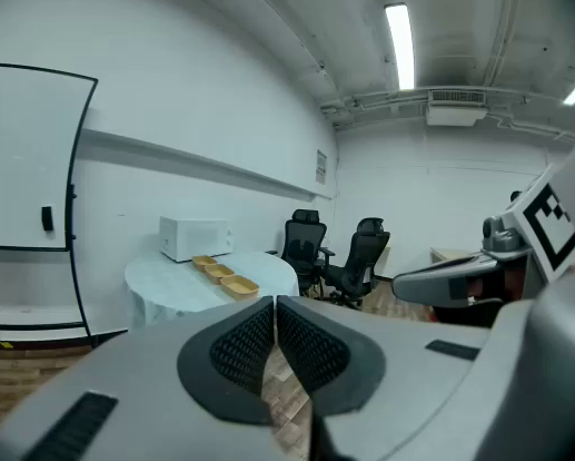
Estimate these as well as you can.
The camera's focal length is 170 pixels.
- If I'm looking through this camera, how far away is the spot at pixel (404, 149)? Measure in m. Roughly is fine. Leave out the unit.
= 2.6
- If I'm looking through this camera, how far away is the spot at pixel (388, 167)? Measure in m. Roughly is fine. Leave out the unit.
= 2.8
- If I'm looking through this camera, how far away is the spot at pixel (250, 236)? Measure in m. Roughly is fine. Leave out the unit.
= 1.9
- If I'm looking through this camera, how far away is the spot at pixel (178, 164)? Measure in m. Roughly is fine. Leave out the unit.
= 1.1
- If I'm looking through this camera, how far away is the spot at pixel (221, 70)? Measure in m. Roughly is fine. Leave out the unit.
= 1.0
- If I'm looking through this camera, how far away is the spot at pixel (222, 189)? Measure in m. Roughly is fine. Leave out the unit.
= 1.5
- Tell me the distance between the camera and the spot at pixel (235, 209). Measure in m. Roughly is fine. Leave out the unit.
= 1.6
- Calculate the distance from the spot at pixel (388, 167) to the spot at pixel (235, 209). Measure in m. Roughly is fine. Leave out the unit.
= 2.9
